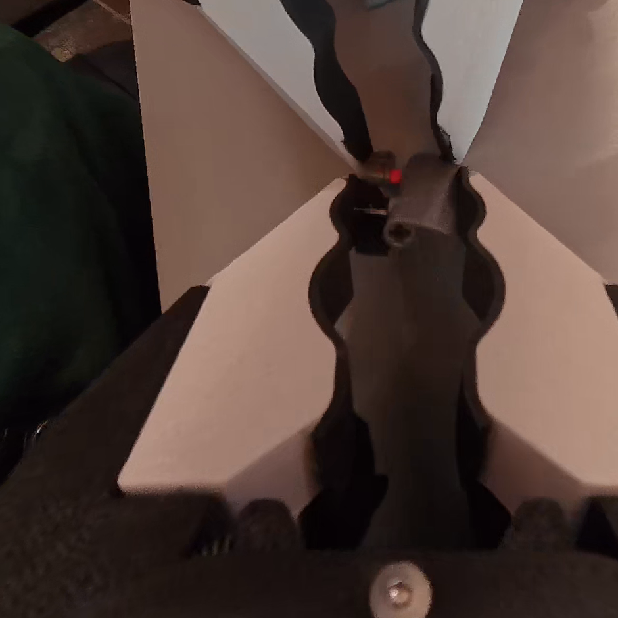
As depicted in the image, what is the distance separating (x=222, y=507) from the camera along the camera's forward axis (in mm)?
70

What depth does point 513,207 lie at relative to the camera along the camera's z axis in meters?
0.106

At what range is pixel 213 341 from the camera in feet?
0.288

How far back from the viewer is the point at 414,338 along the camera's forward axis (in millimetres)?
150

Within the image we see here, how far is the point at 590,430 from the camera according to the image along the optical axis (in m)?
0.066

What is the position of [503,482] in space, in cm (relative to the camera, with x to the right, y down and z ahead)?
(2.8, 2.3, 7.3)

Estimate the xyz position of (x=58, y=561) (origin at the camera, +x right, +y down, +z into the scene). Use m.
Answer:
(-0.024, 0.025, 0.066)

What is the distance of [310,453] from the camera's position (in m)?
0.074

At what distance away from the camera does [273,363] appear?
83 mm

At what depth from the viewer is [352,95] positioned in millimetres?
135

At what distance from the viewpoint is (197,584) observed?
57 millimetres
